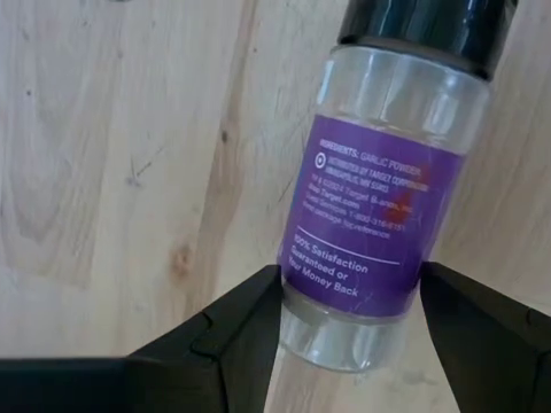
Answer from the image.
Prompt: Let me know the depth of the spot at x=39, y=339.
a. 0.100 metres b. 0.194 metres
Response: b

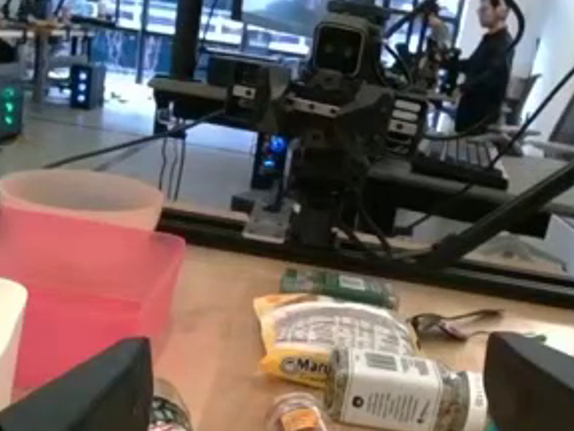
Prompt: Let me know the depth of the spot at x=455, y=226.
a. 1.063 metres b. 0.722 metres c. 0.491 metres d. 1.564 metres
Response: a

